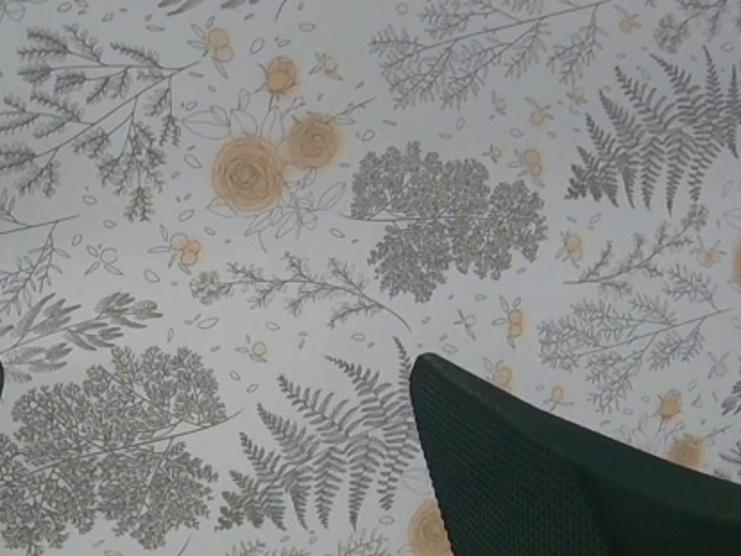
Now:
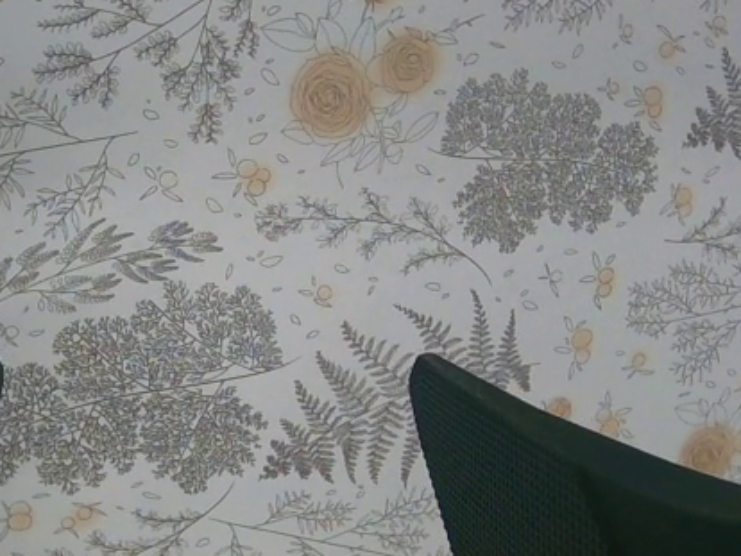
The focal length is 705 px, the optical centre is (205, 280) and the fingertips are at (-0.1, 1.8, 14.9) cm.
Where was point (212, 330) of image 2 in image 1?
[159, 390]
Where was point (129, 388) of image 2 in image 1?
[85, 450]
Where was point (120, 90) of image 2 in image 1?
[61, 180]
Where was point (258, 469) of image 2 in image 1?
[213, 520]
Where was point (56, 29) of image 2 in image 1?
[2, 132]
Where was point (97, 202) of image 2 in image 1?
[46, 280]
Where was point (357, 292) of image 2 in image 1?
[289, 346]
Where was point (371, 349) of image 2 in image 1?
[308, 398]
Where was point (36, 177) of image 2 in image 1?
out of view
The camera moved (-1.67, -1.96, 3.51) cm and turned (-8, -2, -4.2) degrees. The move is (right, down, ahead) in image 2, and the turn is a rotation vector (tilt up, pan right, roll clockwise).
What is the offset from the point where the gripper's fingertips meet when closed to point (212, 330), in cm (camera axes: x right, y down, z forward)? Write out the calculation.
Match in image 1: (159, 390)
Lens distortion: small
Corrected for the turn = (159, 390) rotated by (8, 2, 4.2) degrees = (180, 288)
Shift in y = 288 − 330 = -42 px
Pixels from centre = 288 − 280 = 8 px
Depth = (focal length × move down − pixels from centre × move ahead) ÷ shift = (705 × (-1.96) − 8 × 3.51) ÷ (-42) = (-1381.8 − 28.08) ÷ (-42) = -1409.88 ÷ (-42) = 33.6 cm
Right of the camera = (x − centre x) × depth ÷ focal length = (212 − 205) × 33.6 ÷ 705 = 0.3 cm
Down from the camera = (y − centre y) × depth ÷ focal length = (330 − 280) × 33.6 ÷ 705 = 2.4 cm
From the fingertips = (right, down, depth) − fingertips = (0.3, 2.4, 33.6) − (-0.1, 1.8, 14.9) = (0.4, 0.6, 18.7) cm
Between the fingers? no
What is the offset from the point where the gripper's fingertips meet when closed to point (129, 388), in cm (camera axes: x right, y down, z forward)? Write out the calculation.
Match in image 1: (85, 450)
Lens distortion: small
Corrected for the turn = (85, 450) rotated by (8, 2, 4.2) degrees = (104, 340)
Shift in y = 340 − 388 = -48 px
Pixels from centre = 340 − 280 = 60 px
Depth = (focal length × move down − pixels from centre × move ahead) ÷ shift = (705 × (-1.96) − 60 × 3.51) ÷ (-48) = (-1381.8 − 210.6) ÷ (-48) = -1592.4 ÷ (-48) = 33.2 cm
Right of the camera = (x − centre x) × depth ÷ focal length = (129 − 205) × 33.2 ÷ 705 = -3.6 cm
Down from the camera = (y − centre y) × depth ÷ focal length = (388 − 280) × 33.2 ÷ 705 = 5.1 cm
From the fingertips = (right, down, depth) − fingertips = (-3.6, 5.1, 33.2) − (-0.1, 1.8, 14.9) = (-3.5, 3.3, 18.3) cm
Between the fingers? no
